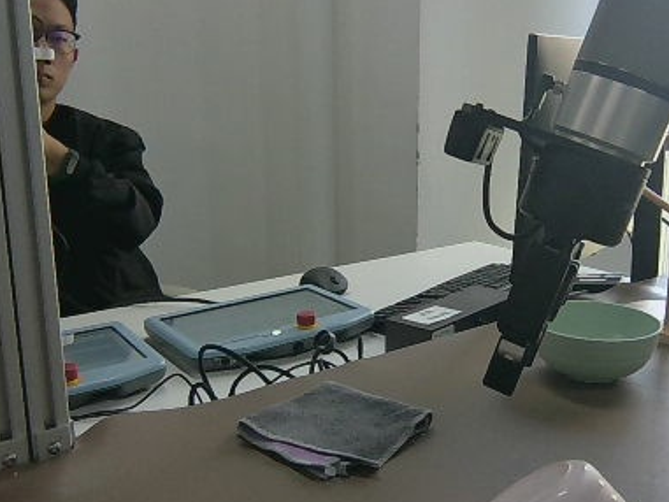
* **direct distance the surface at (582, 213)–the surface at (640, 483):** 9 inches
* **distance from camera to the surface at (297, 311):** 51 inches
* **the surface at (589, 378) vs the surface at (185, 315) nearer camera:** The surface at (589, 378)
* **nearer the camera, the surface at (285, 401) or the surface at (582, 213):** The surface at (582, 213)
